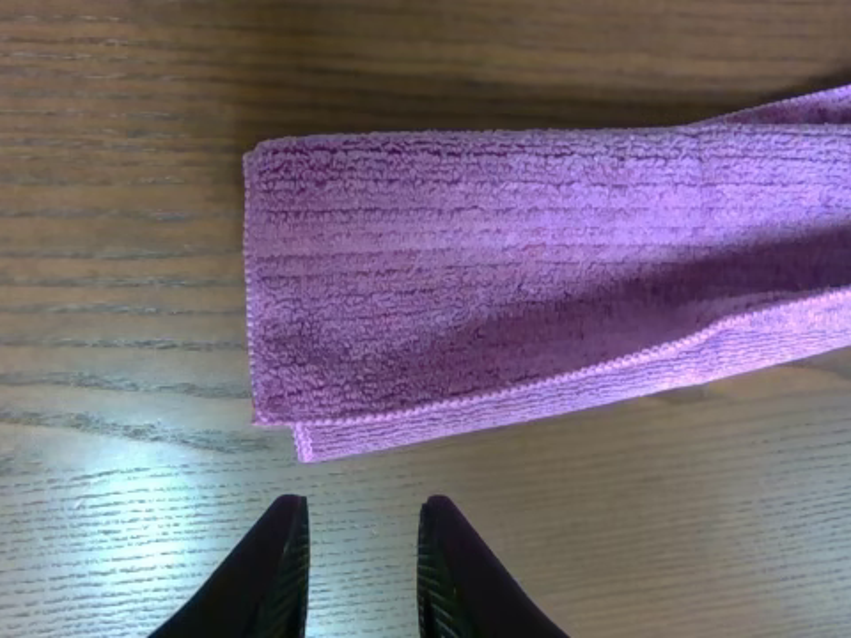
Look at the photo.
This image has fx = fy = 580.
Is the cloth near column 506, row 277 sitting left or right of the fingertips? It's right for the cloth.
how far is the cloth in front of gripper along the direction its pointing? Estimated 10 centimetres.
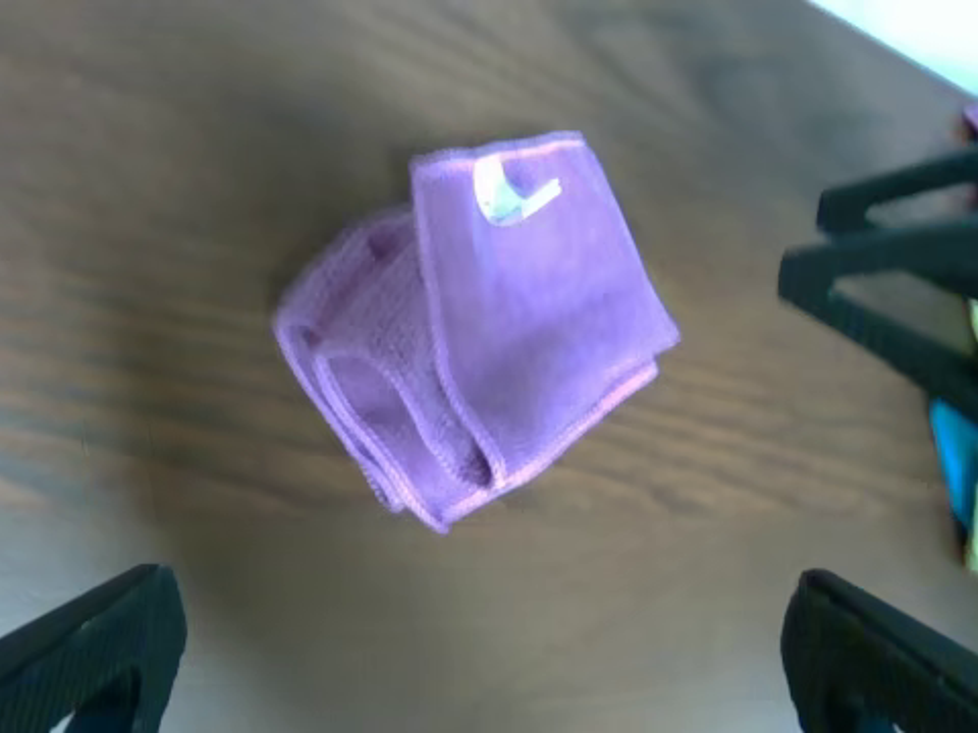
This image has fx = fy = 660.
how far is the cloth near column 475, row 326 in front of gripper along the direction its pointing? Estimated 14 centimetres.
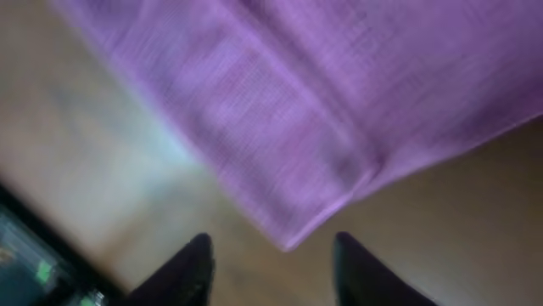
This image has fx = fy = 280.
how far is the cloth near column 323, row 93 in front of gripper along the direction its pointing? Estimated 6 centimetres.
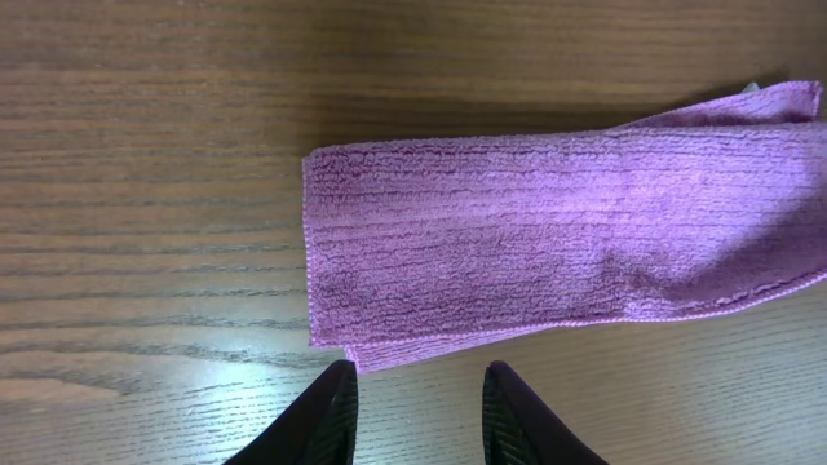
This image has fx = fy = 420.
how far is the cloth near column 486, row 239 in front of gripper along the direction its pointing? Estimated 11 centimetres.
